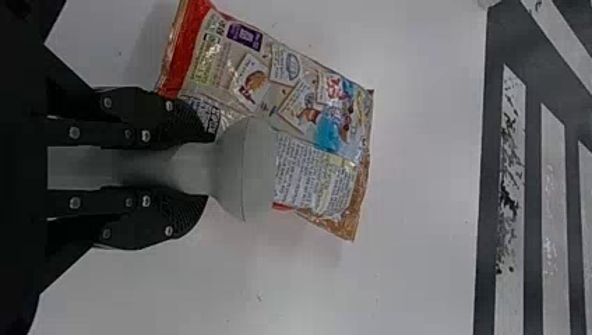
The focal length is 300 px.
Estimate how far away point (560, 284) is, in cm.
253.3
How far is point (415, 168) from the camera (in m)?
0.435
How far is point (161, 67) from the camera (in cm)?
25.7
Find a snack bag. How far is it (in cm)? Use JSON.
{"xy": [239, 74], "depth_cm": 24.9}
